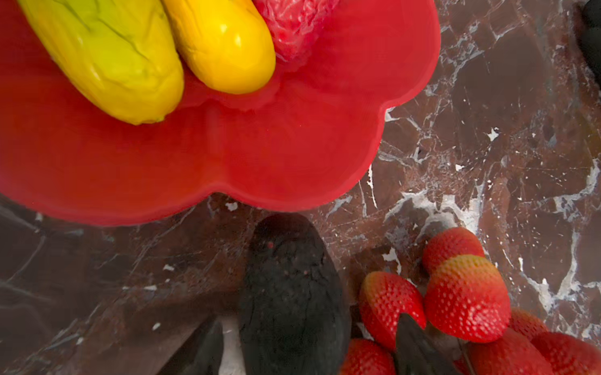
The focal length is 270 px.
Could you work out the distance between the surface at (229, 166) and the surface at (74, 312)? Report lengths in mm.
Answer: 96 mm
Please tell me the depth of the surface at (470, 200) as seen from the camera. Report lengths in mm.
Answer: 208 mm
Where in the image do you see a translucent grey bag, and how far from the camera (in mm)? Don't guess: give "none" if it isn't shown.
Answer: none
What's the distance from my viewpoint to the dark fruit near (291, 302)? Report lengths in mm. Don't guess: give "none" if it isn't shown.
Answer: 114 mm
